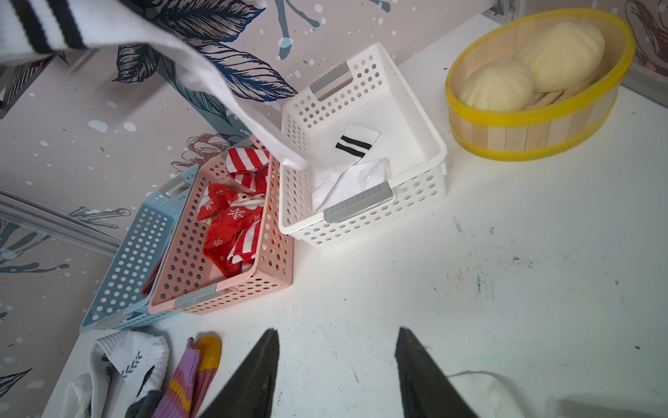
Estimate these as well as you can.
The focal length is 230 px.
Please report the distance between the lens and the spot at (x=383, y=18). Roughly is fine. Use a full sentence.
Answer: The camera's distance to the spot at (x=383, y=18) comes out to 0.48 metres.
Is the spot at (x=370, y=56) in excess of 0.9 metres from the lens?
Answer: nope
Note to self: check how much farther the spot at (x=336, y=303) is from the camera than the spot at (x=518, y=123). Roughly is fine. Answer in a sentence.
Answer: Seen from the camera, the spot at (x=336, y=303) lies further off than the spot at (x=518, y=123) by about 0.06 metres.
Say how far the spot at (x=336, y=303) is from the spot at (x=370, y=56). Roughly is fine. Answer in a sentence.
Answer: A string stretched from the spot at (x=336, y=303) to the spot at (x=370, y=56) would measure 0.39 metres.
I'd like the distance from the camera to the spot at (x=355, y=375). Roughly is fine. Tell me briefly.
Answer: The spot at (x=355, y=375) sits 0.25 metres from the camera.
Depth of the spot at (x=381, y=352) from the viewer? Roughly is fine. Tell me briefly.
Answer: The depth of the spot at (x=381, y=352) is 0.25 metres.
